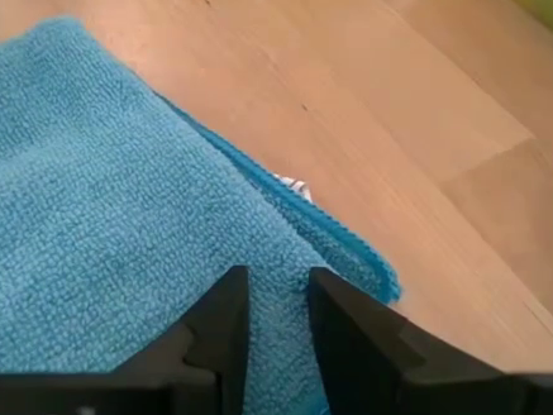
Q: Let me know the depth of point (342,397).
(A) 24.5 centimetres
(B) 42.0 centimetres
(C) 8.4 centimetres
(D) 14.3 centimetres
A: (C)
Q: What depth does the camera see point (170,227) at?
(A) 19.1 centimetres
(B) 12.1 centimetres
(C) 7.6 centimetres
A: (B)
Q: Work out how far point (342,397) is from point (322,72).
(A) 12.7 centimetres
(B) 22.1 centimetres
A: (A)
